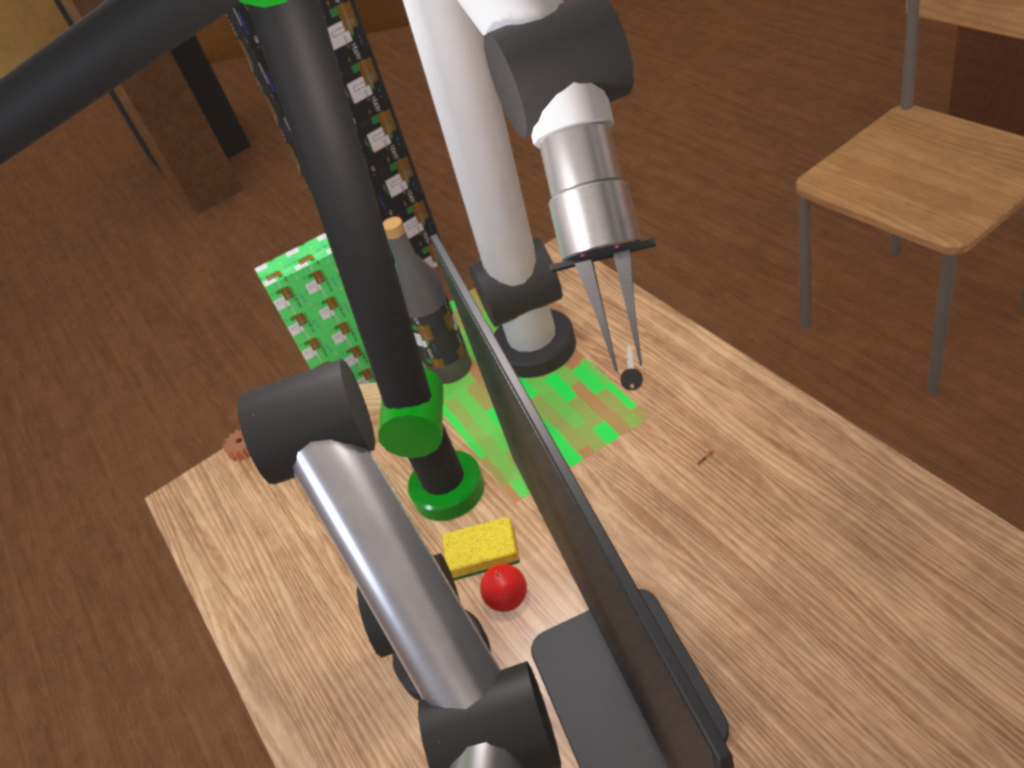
The bottle at pixel (428,309) sits 1.4 meters from the camera.
The distance from the monitor at pixel (611,598) to the sponge at pixel (480,548) is 0.5 meters.
Of the monitor at pixel (611,598) and the sponge at pixel (480,548), the camera is farther from the sponge.
Given the key at pixel (631,374) and point (880,233), the farther one from the lens is point (880,233).
Of point (612,149) and point (487,105), the one nearer the lens is point (612,149).
The range from the camera to point (291,354) is 2.9 meters.
Of point (14,446) and point (857,279), the more remote from the camera is point (14,446).
Point (14,446) and the key at pixel (631,374) sit about 2.7 meters from each other.
